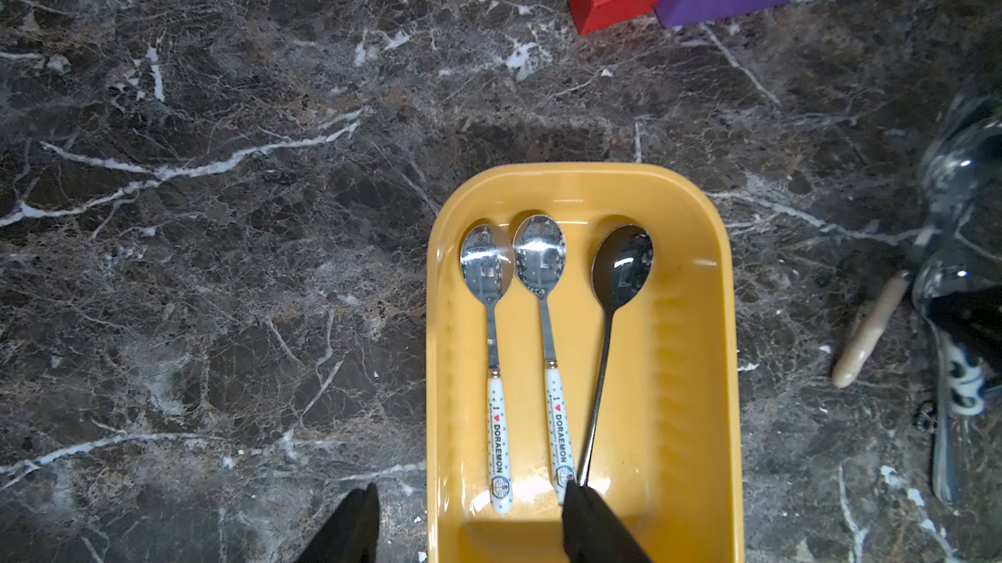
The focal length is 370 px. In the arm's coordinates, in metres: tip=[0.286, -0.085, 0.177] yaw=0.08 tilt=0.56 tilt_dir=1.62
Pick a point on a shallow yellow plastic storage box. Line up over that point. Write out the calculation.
Shallow yellow plastic storage box: at (666, 468)
Spot straight below the gripper: (462, 393)
Error right in the picture: about 0.137 m
Error up in the picture: about -0.046 m
Picture right, in the arm's axes = (cos(yaw), sin(yaw)) = (cos(0.08), sin(0.08)) = (0.997, 0.080)
Picture up, in the arm's axes = (-sin(yaw), cos(yaw)) = (-0.080, 0.997)
Move = error right * picture right + error up * picture up = 0.137 * (0.997, 0.080) + (-0.046) * (-0.080, 0.997) = (0.140, -0.035) m
Target = tip + move = (0.286, -0.085) + (0.140, -0.035) = (0.426, -0.120) m
Length of the move = sqrt(0.140^2 + (-0.035)^2) = 0.144 m
Lined up already (within 0.02 m)? 0.144 >= 0.02, so no
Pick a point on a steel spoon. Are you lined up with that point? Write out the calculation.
Steel spoon: at (538, 239)
Spot straight below the gripper: (462, 393)
Error right in the picture: about 0.050 m
Error up in the picture: about 0.096 m
Picture right, in the arm's axes = (cos(yaw), sin(yaw)) = (cos(0.08), sin(0.08)) = (0.997, 0.080)
Picture up, in the arm's axes = (-sin(yaw), cos(yaw)) = (-0.080, 0.997)
Move = error right * picture right + error up * picture up = 0.050 * (0.997, 0.080) + 0.096 * (-0.080, 0.997) = (0.042, 0.100) m
Target = tip + move = (0.286, -0.085) + (0.042, 0.100) = (0.328, 0.015) m
Length of the move = sqrt(0.042^2 + 0.100^2) = 0.108 m
Lined up (within 0.02 m)? 0.108 >= 0.02, so no
